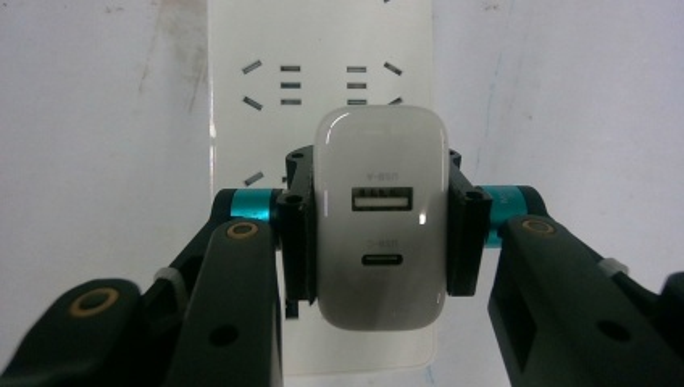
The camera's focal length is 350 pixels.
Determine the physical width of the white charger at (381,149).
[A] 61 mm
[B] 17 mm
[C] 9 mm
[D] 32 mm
[D]
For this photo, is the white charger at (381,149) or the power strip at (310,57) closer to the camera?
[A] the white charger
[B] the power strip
[A]
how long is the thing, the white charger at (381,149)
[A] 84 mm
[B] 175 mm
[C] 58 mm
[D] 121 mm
[C]
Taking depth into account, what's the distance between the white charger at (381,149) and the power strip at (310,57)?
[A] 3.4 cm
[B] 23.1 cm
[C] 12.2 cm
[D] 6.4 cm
[D]
